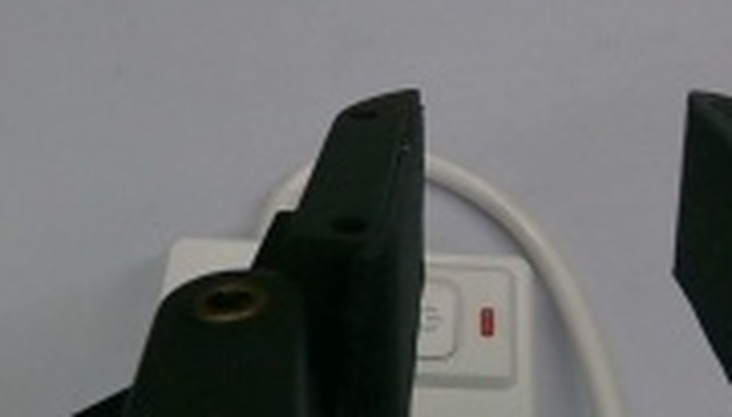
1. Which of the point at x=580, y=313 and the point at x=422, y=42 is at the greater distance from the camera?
point at x=422, y=42
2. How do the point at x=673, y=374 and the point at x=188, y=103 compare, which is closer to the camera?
point at x=673, y=374
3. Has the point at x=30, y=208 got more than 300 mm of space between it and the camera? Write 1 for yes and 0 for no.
0
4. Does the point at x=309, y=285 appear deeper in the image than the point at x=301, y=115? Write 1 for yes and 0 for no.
0
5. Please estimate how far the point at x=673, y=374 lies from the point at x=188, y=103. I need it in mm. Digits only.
156
